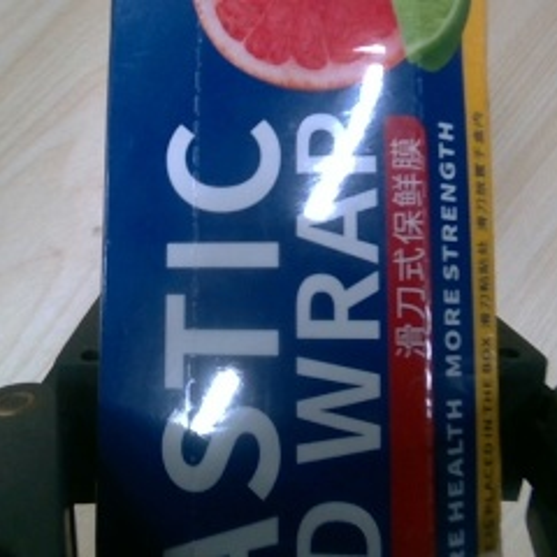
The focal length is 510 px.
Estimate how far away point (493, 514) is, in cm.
6.8
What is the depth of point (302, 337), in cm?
6.8
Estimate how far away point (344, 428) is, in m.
0.067
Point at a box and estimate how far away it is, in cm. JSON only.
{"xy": [300, 423], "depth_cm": 6.7}
